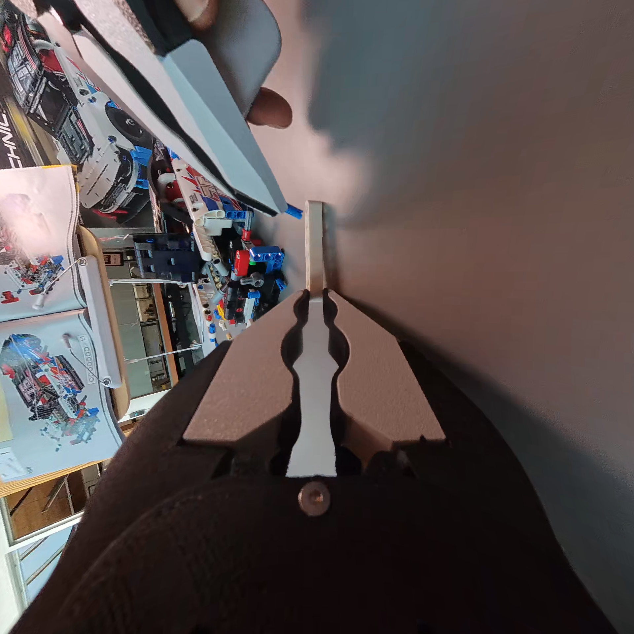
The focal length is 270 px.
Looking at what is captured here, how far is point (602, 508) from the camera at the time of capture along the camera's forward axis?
69mm

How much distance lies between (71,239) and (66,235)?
0.013 metres

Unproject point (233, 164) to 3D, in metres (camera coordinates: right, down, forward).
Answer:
(-0.035, -0.064, 0.111)

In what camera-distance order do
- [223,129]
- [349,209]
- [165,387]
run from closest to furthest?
1. [223,129]
2. [349,209]
3. [165,387]

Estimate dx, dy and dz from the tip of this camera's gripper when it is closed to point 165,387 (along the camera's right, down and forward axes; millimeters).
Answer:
(-2125, 1006, 3590)

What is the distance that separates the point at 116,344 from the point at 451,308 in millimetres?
511

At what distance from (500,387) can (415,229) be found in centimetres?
6.2

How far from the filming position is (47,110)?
444 millimetres

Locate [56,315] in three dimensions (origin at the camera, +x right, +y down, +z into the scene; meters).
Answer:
(-0.398, -0.003, 0.407)

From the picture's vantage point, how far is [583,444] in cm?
7.0

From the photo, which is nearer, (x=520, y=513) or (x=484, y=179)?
(x=520, y=513)

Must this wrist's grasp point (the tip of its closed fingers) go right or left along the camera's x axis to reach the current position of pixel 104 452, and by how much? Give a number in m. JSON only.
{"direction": "left", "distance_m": 0.345}

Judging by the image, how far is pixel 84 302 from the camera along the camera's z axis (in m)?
0.414

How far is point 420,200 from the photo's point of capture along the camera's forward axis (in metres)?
0.097

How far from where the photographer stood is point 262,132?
191 mm

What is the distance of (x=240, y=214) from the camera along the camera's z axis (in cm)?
22.7

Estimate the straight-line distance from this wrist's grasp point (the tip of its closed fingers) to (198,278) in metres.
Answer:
0.158

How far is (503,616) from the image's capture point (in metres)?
0.038

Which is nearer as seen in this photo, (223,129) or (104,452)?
(223,129)

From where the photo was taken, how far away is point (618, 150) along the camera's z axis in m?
0.057

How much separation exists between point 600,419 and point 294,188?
6.69 inches

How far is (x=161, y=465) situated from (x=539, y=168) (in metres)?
0.116

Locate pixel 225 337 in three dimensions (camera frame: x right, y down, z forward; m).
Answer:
(-0.138, 0.032, 0.403)

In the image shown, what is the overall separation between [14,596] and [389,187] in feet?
16.613

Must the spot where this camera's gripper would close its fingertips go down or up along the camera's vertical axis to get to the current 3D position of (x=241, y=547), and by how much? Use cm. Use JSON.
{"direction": "down", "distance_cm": 5.3}

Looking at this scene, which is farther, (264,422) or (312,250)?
(312,250)

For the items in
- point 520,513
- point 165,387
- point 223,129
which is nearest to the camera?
point 520,513
